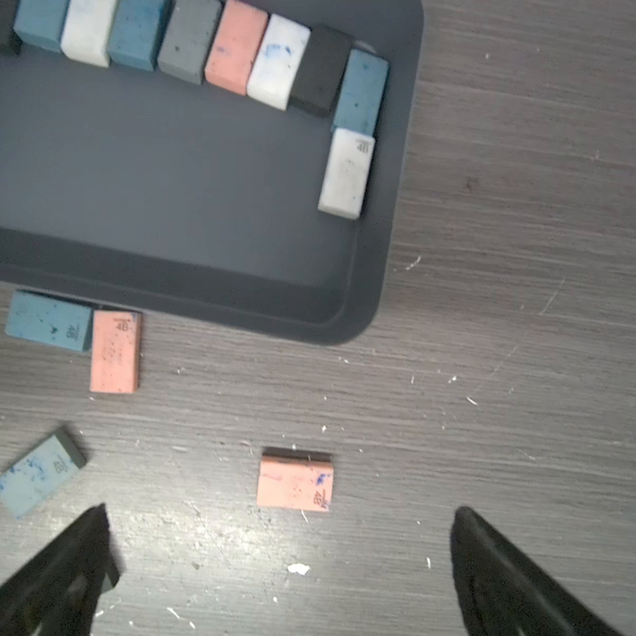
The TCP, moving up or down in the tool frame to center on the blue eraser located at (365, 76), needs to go 11.4 centimetres up.
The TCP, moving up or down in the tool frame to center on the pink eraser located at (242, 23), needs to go 13.9 centimetres up.
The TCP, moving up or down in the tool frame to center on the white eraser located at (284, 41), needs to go 13.1 centimetres up.
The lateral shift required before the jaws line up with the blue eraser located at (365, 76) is 4.3 centimetres to the right.
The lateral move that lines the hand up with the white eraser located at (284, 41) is 0.5 centimetres to the left.
